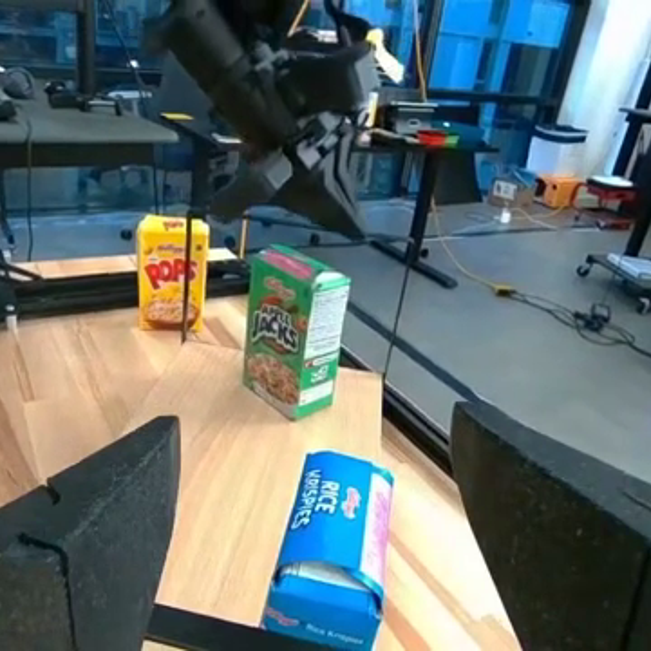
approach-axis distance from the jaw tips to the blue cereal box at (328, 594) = 4.7 cm
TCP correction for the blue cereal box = 1.0 cm to the right / 8.8 cm down
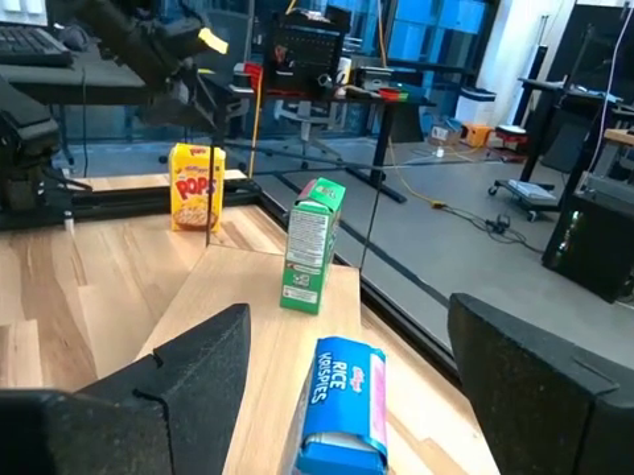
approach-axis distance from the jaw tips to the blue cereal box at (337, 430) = 4.0 cm
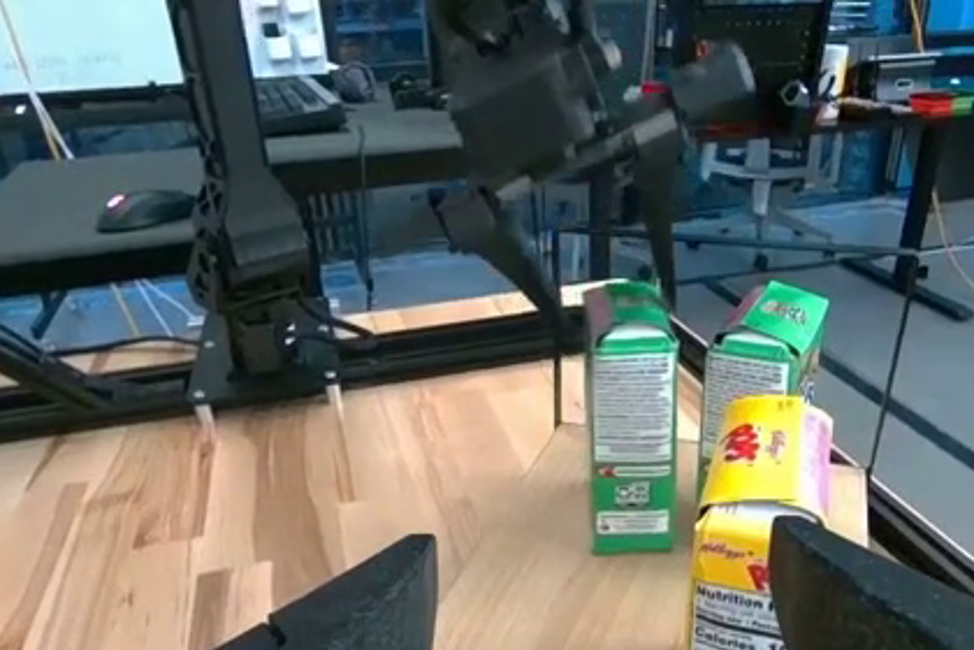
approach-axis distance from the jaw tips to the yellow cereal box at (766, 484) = 10.7 cm
